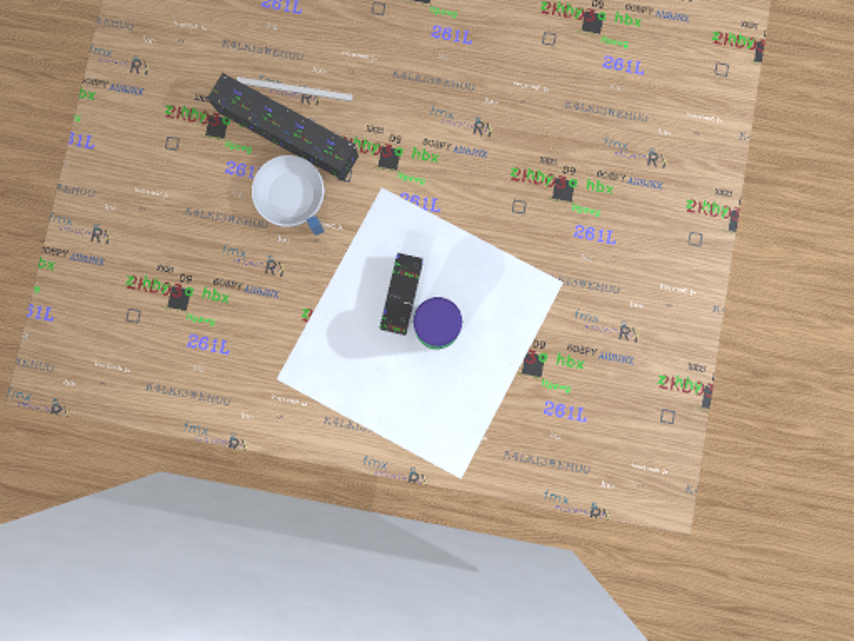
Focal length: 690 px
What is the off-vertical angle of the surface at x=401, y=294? Approximately 90°.
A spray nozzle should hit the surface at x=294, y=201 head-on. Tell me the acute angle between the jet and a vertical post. Approximately 0°.
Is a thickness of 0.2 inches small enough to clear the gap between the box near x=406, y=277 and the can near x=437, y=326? Yes.
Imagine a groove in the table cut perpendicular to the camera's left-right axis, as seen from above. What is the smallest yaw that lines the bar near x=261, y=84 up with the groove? Approximately 78°.
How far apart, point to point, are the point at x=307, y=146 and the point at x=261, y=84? Approximately 6.6 inches.
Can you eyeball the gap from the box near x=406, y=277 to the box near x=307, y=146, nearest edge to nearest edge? Approximately 6.2 inches.
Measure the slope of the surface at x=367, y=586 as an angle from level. Approximately 90°.
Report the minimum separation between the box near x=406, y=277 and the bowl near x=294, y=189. Approximately 5.8 inches.
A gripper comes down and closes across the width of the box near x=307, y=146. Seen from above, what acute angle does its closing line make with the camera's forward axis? Approximately 29°.
